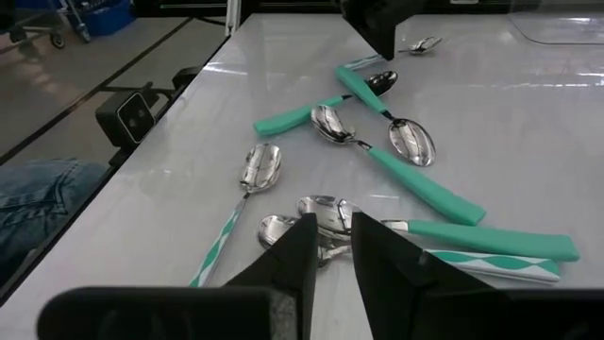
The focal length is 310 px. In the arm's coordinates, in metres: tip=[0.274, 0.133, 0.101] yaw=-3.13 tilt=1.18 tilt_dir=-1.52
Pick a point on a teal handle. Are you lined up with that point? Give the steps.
Teal handle: at (464, 212)
Going straight down, the gripper lands at: (337, 335)
Error right in the image ~ 0.102 m
Error up in the image ~ 0.080 m
Image right, in the arm's axes = (cos(yaw), sin(yaw)) = (cos(-3.13), sin(-3.13)) = (-1.000, -0.012)
Image up, in the arm's axes = (-sin(yaw), cos(yaw)) = (0.012, -1.000)
Move = error right * image right + error up * image up = 0.102 * (-1.000, -0.012) + 0.080 * (0.012, -1.000) = (-0.101, -0.081) m
New position = tip + move = (0.274, 0.133) + (-0.101, -0.081) = (0.173, 0.052) m
Length of the move = sqrt((-0.101)**2 + (-0.081)**2) = 0.129 m
Lined up (within 0.02 m)? 0.129 >= 0.02, so no
